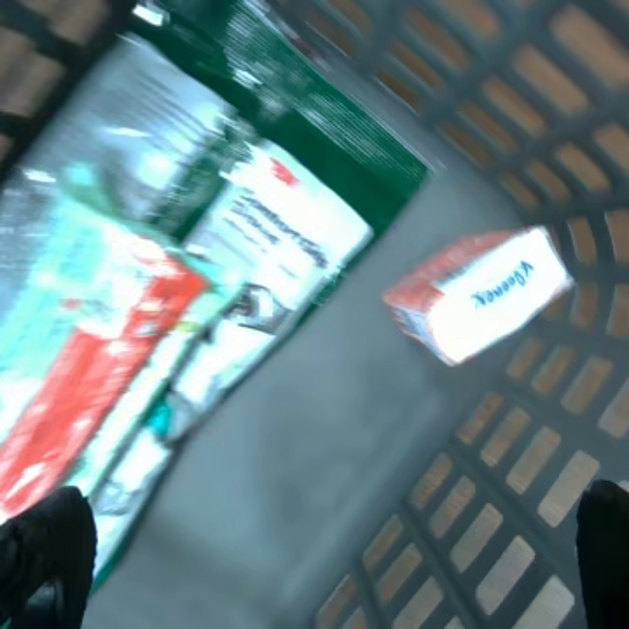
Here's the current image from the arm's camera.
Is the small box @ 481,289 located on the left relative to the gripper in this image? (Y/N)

N

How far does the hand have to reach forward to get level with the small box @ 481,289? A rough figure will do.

Moving straight along its axis, the tool tip reaches the level of the small box @ 481,289 after 0.11 meters.

